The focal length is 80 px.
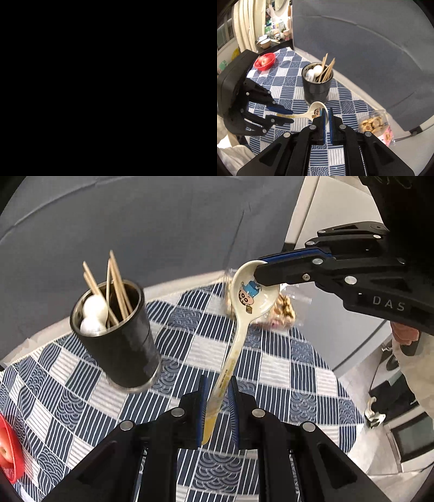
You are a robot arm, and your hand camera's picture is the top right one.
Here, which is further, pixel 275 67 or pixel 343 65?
pixel 275 67

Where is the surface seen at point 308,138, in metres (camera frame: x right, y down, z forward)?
(-0.015, 0.043, 0.064)

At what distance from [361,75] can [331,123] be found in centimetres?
37.3

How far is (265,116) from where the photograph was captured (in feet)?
0.99

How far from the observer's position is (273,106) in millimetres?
147

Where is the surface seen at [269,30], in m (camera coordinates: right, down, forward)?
(-0.735, -0.790, 0.701)

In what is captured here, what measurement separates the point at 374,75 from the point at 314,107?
33.1cm

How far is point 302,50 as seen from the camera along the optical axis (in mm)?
651

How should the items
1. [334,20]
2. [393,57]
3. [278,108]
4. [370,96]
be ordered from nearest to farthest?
[278,108] < [393,57] < [334,20] < [370,96]

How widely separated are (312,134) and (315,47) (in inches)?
21.87

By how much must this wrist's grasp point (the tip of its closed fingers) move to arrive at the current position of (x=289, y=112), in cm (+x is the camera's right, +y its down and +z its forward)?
(-8.0, 1.3, 3.8)

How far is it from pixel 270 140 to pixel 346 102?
15.54 inches

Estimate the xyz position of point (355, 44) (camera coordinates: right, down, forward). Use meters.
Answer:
(0.136, -0.202, 0.318)

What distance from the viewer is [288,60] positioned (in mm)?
533

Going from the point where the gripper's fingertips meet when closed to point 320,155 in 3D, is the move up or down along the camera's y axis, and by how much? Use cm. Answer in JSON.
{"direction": "down", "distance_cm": 21.4}

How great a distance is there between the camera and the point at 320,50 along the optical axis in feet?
1.65

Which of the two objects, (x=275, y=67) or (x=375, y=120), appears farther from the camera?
(x=275, y=67)

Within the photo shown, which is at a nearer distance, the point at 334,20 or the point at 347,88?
the point at 334,20

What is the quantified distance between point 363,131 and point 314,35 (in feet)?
1.95

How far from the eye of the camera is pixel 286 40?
630mm

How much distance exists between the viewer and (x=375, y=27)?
0.672ft

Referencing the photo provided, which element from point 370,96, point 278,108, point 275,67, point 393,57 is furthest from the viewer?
point 275,67

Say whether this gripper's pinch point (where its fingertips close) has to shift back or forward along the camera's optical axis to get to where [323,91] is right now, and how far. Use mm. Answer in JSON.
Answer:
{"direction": "forward", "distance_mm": 151}

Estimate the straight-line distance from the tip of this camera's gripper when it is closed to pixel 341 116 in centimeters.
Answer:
24.8

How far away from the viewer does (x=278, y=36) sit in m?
0.64

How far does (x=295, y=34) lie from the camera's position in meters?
0.58

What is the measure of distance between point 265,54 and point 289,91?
484 mm
